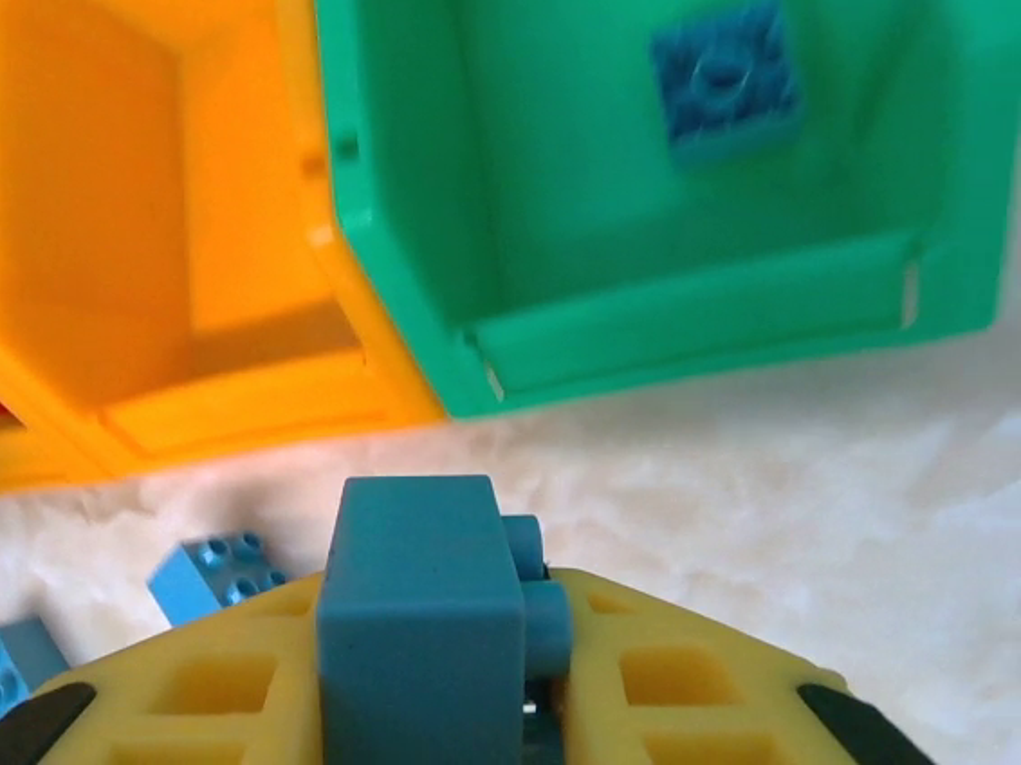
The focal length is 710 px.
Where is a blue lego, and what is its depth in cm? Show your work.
Position in the image: (417, 594)
Edges: (316, 620), (572, 620)
Size in pixels = 572 − 316 = 256 px
Actual size ≈ 2.5 cm
Distance = focal length × actual size / size in pixels = 710 × 2.5 / 256 = 6.9 cm
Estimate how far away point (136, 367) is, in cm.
22.6
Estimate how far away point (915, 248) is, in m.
0.137
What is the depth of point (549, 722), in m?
0.077
